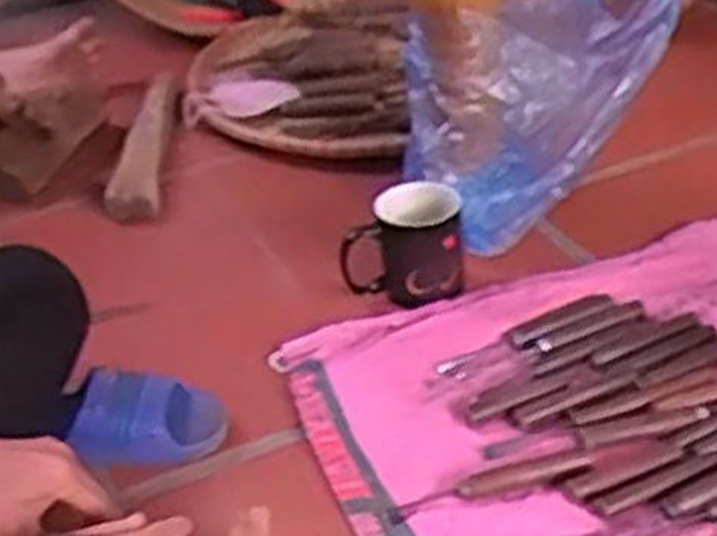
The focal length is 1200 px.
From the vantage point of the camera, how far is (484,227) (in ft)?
3.716

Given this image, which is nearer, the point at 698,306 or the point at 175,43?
the point at 698,306

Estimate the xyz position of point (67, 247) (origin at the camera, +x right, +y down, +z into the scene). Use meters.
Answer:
(-0.272, -0.017, 1.178)

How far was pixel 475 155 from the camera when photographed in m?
1.159

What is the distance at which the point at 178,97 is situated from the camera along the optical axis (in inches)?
53.51

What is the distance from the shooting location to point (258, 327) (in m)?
1.143

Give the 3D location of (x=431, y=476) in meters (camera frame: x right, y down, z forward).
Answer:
(0.056, 0.160, 0.913)

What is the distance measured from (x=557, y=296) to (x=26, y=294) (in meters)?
0.457

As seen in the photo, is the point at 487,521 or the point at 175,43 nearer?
the point at 487,521

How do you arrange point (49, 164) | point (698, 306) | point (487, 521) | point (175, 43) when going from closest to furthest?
point (487, 521), point (698, 306), point (49, 164), point (175, 43)

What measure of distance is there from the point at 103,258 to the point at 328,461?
361 mm

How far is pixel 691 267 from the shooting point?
43.81 inches

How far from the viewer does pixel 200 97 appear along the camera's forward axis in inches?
53.24

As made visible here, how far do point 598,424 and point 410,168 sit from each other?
0.343m

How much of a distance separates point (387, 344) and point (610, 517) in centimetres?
27.9

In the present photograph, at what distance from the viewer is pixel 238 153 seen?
4.413 ft

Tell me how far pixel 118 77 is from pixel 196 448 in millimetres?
614

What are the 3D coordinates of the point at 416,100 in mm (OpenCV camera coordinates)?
(56, -157, 1153)

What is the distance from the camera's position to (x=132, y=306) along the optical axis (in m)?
1.140

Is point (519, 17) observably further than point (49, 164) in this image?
No

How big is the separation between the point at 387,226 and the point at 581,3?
0.865ft

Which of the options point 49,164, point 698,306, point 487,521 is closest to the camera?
point 487,521

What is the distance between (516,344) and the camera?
1042 millimetres
